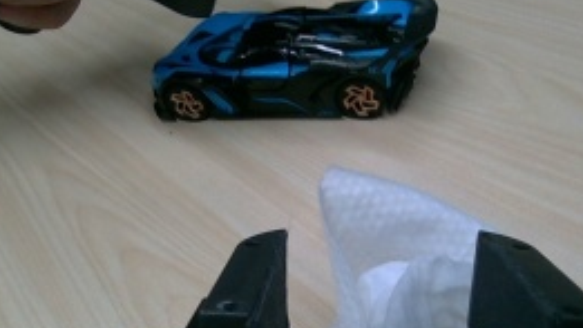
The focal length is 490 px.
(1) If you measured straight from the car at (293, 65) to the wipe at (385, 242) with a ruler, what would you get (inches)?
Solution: 5.0 in
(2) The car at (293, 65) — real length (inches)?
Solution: 5.3 in
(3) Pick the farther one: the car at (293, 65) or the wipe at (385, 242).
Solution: the car
